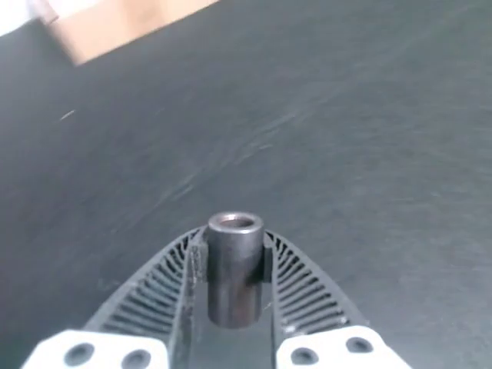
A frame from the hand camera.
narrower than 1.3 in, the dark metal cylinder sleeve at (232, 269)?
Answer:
Yes
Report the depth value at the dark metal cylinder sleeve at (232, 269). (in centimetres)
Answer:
~12.0 cm
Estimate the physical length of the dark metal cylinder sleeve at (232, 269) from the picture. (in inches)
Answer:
~1.6 in
